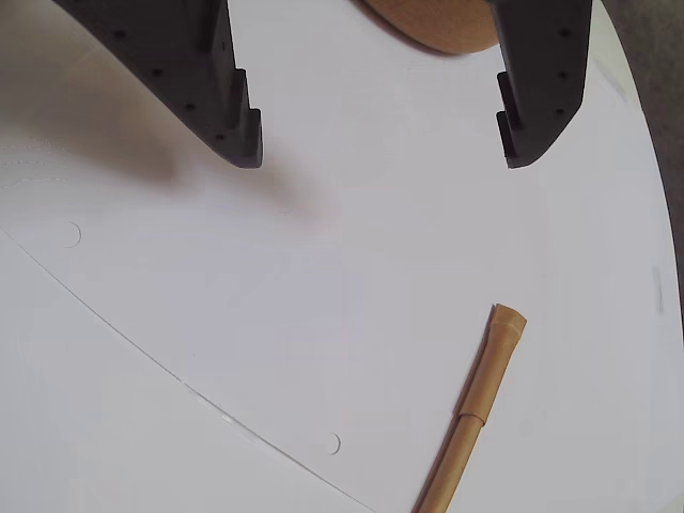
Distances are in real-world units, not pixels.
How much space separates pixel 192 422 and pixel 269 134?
166mm

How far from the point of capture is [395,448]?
0.158m

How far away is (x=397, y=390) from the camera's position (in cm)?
16.7

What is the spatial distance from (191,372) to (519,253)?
0.273m

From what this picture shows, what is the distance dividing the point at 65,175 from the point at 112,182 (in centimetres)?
1.9

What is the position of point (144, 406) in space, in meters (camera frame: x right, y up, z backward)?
(-0.083, -0.066, -0.115)

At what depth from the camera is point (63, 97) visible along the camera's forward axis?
0.434ft

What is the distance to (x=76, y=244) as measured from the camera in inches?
4.75

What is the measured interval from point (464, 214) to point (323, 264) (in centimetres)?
13.8

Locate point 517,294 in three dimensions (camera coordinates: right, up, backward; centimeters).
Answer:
(16.2, -3.4, -23.3)

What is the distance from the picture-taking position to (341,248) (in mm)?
177

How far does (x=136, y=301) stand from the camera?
124 mm

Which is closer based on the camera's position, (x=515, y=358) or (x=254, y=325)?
(x=254, y=325)

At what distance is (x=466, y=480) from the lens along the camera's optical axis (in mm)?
174

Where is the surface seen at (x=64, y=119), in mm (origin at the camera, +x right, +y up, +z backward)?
(-137, 70, -131)

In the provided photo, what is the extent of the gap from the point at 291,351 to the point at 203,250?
0.073 meters

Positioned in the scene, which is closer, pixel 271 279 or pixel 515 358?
pixel 271 279

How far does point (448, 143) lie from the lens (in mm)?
233

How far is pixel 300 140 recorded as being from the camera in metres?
0.180

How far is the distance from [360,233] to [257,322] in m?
0.090

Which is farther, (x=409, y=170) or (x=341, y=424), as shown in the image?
(x=409, y=170)
